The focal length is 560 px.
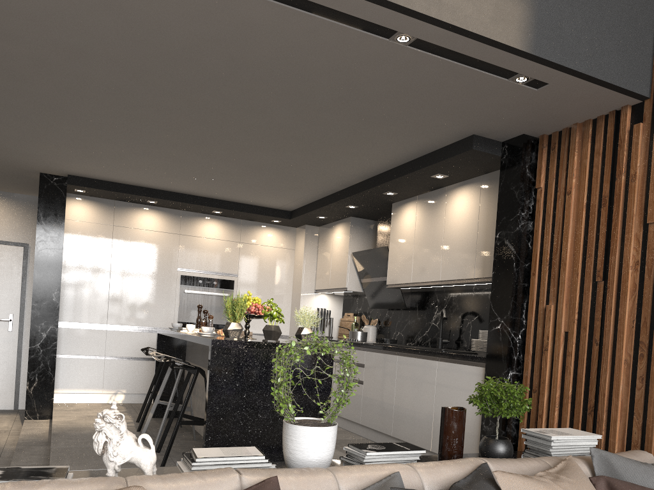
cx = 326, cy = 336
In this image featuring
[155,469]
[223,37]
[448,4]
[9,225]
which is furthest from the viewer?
[9,225]

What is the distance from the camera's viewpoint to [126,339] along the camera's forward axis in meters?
6.41

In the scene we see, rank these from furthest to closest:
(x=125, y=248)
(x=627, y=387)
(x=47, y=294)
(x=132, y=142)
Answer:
(x=125, y=248)
(x=47, y=294)
(x=132, y=142)
(x=627, y=387)

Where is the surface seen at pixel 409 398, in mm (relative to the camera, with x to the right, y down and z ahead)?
(700, 530, 4731)

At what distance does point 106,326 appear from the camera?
249 inches

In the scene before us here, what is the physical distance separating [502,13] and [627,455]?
2.09 meters

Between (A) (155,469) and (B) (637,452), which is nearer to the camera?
(A) (155,469)

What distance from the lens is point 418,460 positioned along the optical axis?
2.55 metres

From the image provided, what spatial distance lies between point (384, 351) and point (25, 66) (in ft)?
11.3

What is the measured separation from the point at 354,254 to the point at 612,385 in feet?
11.6

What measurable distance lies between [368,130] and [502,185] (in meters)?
0.99

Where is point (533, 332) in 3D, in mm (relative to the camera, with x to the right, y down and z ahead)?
(1366, -25, 3697)

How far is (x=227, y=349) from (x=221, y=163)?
6.55 ft

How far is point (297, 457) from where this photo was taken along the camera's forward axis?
2.10 m

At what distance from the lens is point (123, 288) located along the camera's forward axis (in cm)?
637

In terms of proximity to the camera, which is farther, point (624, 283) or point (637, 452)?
point (624, 283)

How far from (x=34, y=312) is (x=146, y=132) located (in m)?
2.57

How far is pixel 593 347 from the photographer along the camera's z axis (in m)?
3.27

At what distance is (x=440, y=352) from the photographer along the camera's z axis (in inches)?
173

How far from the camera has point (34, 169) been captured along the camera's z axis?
556 cm

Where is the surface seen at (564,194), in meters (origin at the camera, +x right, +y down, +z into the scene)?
(1.50, -0.89, 3.53)

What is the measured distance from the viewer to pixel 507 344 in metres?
3.71
